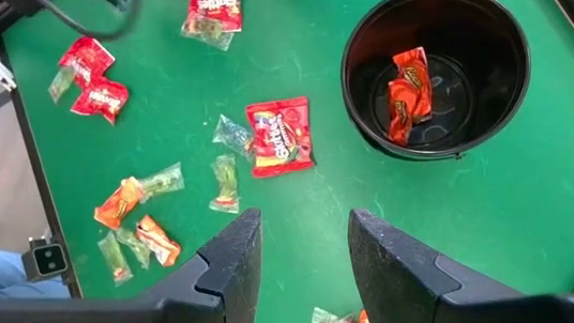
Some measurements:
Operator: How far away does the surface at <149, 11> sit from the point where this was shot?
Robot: 52.2 cm
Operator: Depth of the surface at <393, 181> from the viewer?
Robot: 40.4 cm
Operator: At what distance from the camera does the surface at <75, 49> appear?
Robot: 54.9 cm
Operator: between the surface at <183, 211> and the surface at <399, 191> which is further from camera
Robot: the surface at <183, 211>
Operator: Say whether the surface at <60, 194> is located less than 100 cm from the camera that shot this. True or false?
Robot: true
